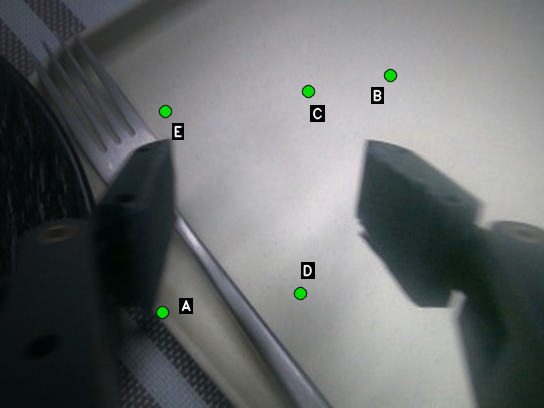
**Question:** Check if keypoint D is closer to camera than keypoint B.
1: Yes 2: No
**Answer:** 1: Yes

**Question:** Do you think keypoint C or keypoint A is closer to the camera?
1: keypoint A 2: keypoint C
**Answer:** 1: keypoint A

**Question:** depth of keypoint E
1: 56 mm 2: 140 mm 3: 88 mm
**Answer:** 2: 140 mm

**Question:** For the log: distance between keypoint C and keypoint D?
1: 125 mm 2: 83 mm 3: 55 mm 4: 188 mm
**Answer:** 2: 83 mm

